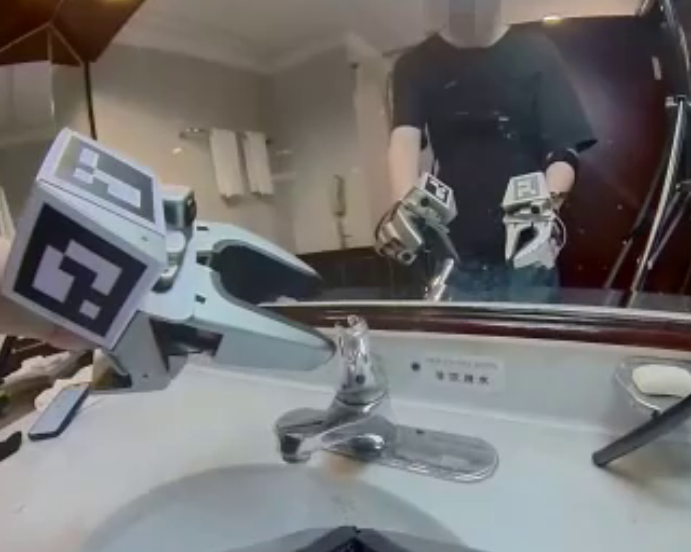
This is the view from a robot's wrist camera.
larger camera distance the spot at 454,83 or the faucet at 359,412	spot at 454,83
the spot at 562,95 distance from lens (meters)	0.777
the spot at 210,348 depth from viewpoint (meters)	0.182
